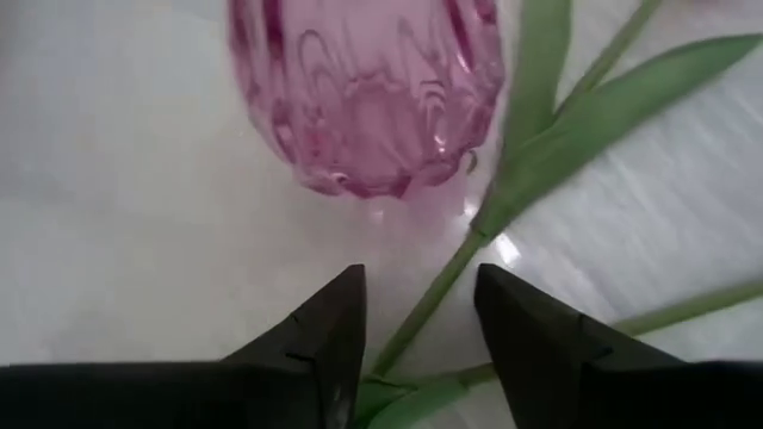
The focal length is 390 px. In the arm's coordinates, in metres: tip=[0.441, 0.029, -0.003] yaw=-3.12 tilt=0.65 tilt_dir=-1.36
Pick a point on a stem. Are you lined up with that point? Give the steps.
Stem: pixel (414, 322)
Going straight down, the gripper lands at: (423, 281)
Error right in the image ~ -0.002 m
Error up in the image ~ -0.012 m
Image right, in the arm's axes = (cos(yaw), sin(yaw)) = (cos(-3.12), sin(-3.12)) = (-1.000, -0.022)
Image up, in the arm's axes = (-sin(yaw), cos(yaw)) = (0.022, -1.000)
Move = error right * image right + error up * image up = -0.002 * (-1.000, -0.022) + (-0.012) * (0.022, -1.000) = (0.002, 0.012) m
Target = tip + move = (0.441, 0.029) + (0.002, 0.012) = (0.443, 0.041) m
Length of the move = sqrt(0.002**2 + 0.012**2) = 0.012 m
Lined up (within 0.02 m)? 0.012 < 0.02, so yes
